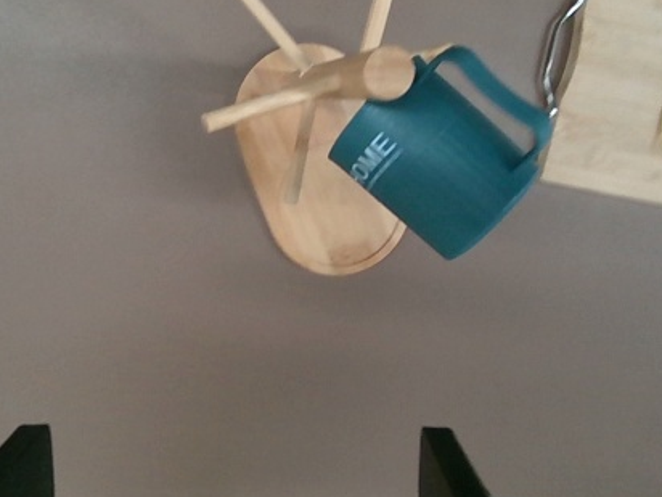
Should the hand be moved left or right to match up with the handle seen at [460, 57]? Reply in plain English. -> Should be right.
What's the approach-axis offset to the handle seen at [460, 57] from the fingertips? Reply in plain English. -> About 0.18 metres.
What's the left-right and up-down distance between where the gripper is pointing and the small dark teal-green cylindrical cup seen at [424, 150]? Reply in plain English. -> That's 0.09 metres right and 0.09 metres up.
By how much should the gripper move forward to bring its tips level with the small dark teal-green cylindrical cup seen at [424, 150]? Reply in plain English. -> 0.18 metres from the fingertips.
Along the tool's up/down axis, how far is the handle seen at [460, 57] from the gripper's pointing line? Reply in plain English. -> 0.14 metres up relative to the gripper axis.
